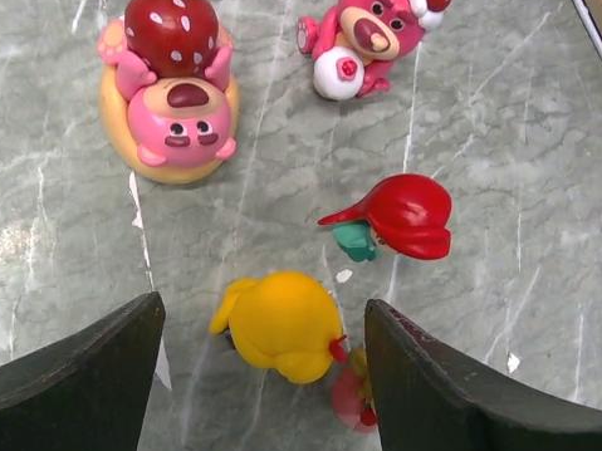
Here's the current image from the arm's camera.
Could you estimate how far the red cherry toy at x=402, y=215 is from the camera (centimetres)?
18.8 centimetres
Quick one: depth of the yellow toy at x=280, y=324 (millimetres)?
157 millimetres
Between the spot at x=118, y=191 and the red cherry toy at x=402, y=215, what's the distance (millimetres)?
110 millimetres
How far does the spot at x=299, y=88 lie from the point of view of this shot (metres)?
0.230 metres
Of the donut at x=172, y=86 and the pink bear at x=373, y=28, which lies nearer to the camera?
the donut
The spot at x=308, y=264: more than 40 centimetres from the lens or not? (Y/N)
N
